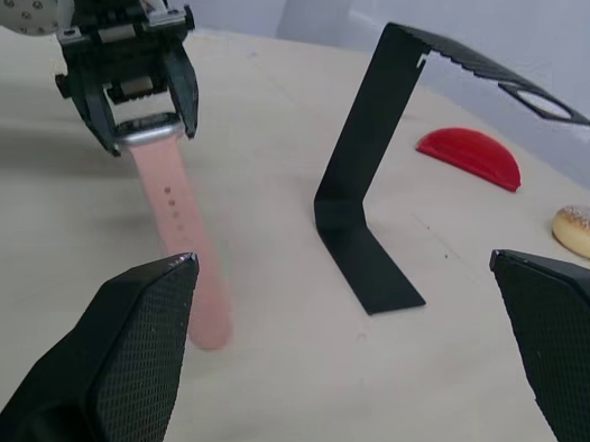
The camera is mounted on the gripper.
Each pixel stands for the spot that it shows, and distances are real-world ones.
The estimated distance from the spot at pixel <98, 47> to the spot at pixel <107, 140> is 0.055 m.
From the camera's viewpoint, the farther of the spot at pixel <570, 232> and the spot at pixel <101, 296> is the spot at pixel <570, 232>.
The depth at the spot at pixel <107, 35> is 0.255 m.
